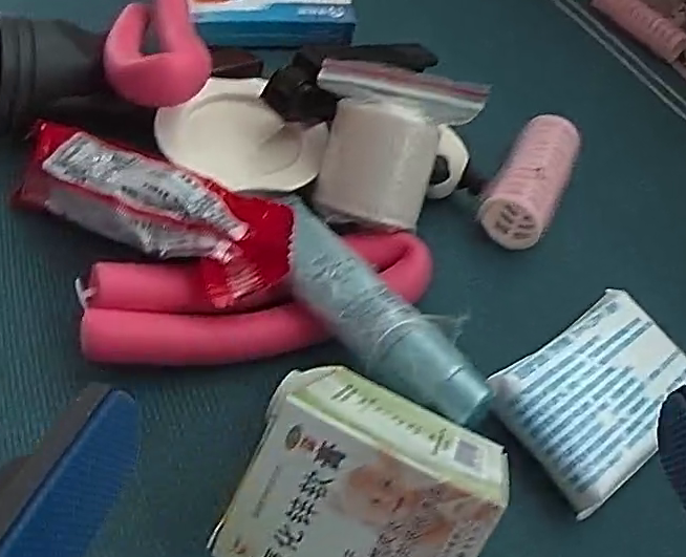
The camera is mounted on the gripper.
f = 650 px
I need the actual distance from the red wrapper near (147,194) to the pink roller near (528,181), not the on-screen one.
(A) 5.6 in
(B) 3.2 in
(C) 18.1 in
(D) 10.1 in
=> (A)
Distance of the blue tube near (376,305) from the lens?
(A) 7.4 in
(B) 5.2 in
=> (A)
What depth would a depth sensor at the camera report for the white roll near (376,163)?
(A) 8.5 in
(B) 17.6 in
(C) 36.2 in
=> (A)
The surface at (350,80) is how far from the camera?
(A) 1.8 in
(B) 0.8 in
(C) 3.9 in
(D) 8.4 in
=> (D)
From where this photo was taken, how far away is the surface at (7,426)?
(A) 14.2 in
(B) 60.1 in
(C) 29.2 in
(D) 6.9 in
=> (D)
Quick one: the white tissue pack near (585,398) or the pink roller near (528,181), which is farther out from the camera?
(A) the white tissue pack
(B) the pink roller
=> (B)
What depth would a depth sensor at the camera report for the black tube near (26,80)?
(A) 3.5 in
(B) 12.8 in
(C) 5.3 in
(D) 8.3 in
=> (D)
